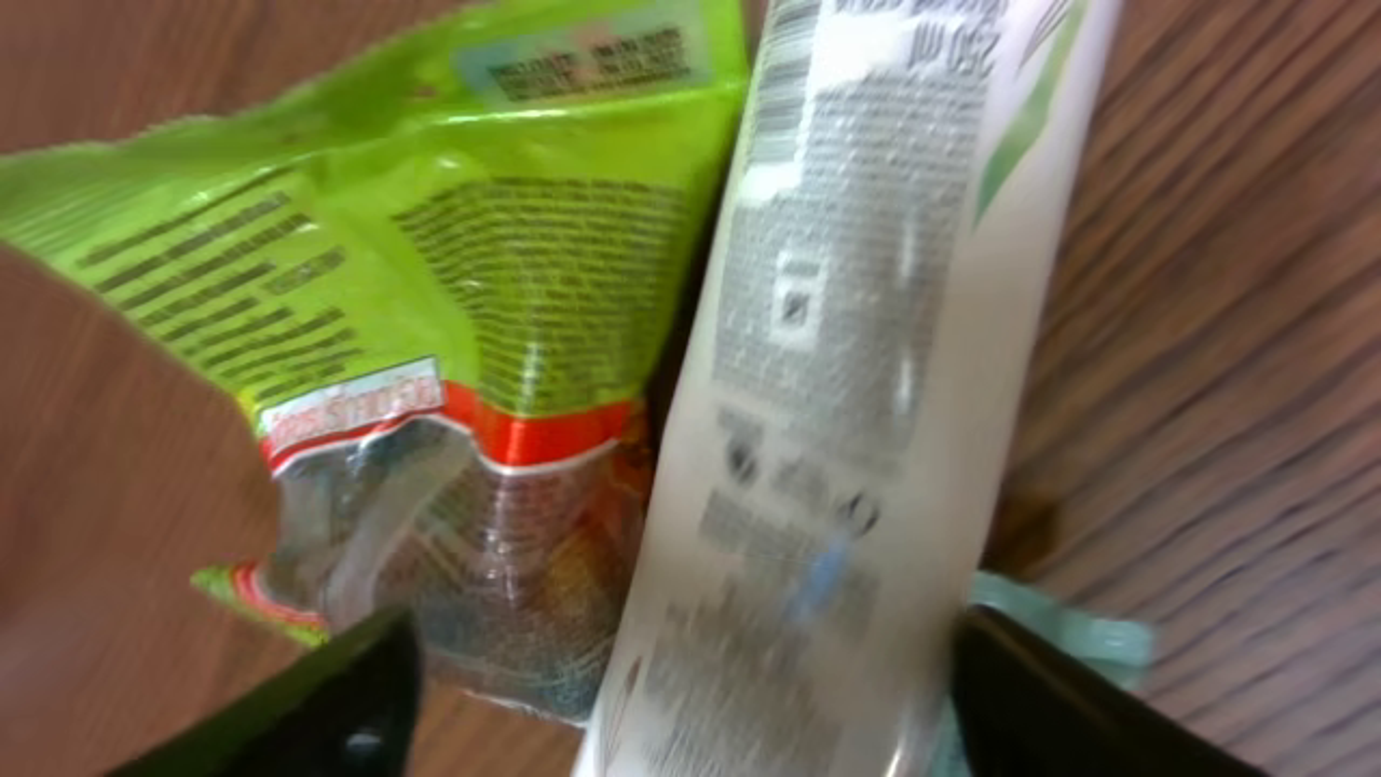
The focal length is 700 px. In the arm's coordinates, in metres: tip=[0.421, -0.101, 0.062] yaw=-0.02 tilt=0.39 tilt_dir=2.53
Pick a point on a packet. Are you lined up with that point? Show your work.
Packet: at (842, 421)
Going straight down, the gripper lands at: (721, 580)
Gap right in the picture ≈ 0.017 m
Gap up in the picture ≈ 0.028 m
Picture right, in the arm's axes = (cos(yaw), sin(yaw)) = (cos(-0.02), sin(-0.02)) = (1.000, -0.020)
Picture up, in the arm's axes = (-sin(yaw), cos(yaw)) = (0.020, 1.000)
Move = gap right · picture right + gap up · picture up = 0.017 · (1.000, -0.020) + 0.028 · (0.020, 1.000) = (0.018, 0.028) m
Goal = tip + move = (0.421, -0.101) + (0.018, 0.028) = (0.439, -0.073) m
Distance to move = √(0.018² + 0.028²) = 0.033 m
Lined up (within 0.02 m)? 0.033 ≥ 0.02, so no
